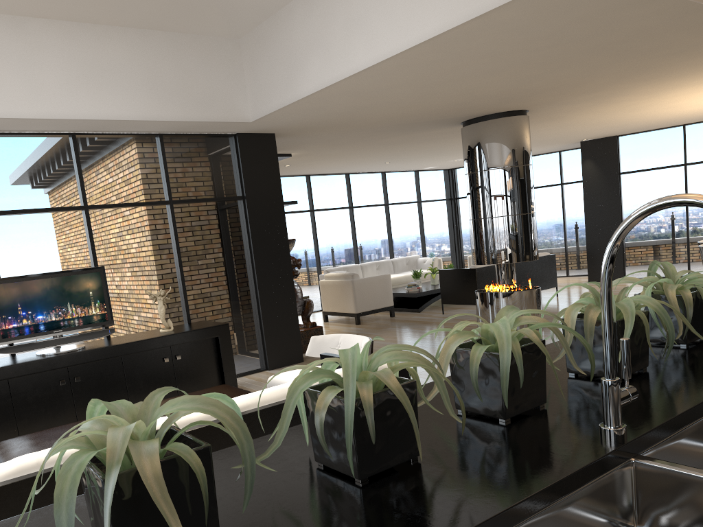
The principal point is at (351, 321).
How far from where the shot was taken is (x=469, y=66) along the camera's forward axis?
5023 mm

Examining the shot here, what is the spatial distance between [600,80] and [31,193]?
18.7ft

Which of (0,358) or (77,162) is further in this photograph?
(77,162)

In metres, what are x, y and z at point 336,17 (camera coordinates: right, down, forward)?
(-0.12, -2.45, 4.89)

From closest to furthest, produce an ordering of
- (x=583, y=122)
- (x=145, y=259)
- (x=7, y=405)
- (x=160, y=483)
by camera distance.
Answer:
(x=160, y=483) → (x=7, y=405) → (x=145, y=259) → (x=583, y=122)

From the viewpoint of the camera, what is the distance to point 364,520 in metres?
0.89

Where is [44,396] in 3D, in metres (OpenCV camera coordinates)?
(-2.63, 0.65, 5.19)

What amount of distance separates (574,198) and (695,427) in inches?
509

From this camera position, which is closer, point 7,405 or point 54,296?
point 7,405

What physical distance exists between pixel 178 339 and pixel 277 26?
3050mm

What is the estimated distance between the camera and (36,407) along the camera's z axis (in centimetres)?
515

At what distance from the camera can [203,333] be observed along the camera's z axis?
593 cm

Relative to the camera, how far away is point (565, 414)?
1.25 meters

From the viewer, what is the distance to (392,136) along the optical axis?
329 inches

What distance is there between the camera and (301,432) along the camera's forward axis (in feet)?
4.36

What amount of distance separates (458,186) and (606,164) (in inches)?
146

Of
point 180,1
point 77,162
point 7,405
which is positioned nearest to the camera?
point 7,405

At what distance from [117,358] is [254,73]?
10.1 ft

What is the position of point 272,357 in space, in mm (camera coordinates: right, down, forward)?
(-939, 430, 7180)

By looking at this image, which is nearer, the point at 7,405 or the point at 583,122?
the point at 7,405

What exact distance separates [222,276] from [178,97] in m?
1.96

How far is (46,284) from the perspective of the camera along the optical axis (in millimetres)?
5351

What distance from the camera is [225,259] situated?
687 centimetres
